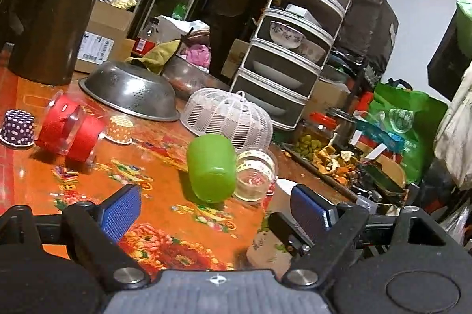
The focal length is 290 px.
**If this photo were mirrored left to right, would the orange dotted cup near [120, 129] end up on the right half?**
yes

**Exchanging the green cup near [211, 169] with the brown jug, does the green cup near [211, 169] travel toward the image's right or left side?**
left

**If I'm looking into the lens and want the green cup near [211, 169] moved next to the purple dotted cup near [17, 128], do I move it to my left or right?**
right

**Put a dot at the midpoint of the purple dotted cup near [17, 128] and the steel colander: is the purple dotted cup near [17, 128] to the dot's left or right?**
left

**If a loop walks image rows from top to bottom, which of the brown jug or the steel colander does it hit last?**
the steel colander

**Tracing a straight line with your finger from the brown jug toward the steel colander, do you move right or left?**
right

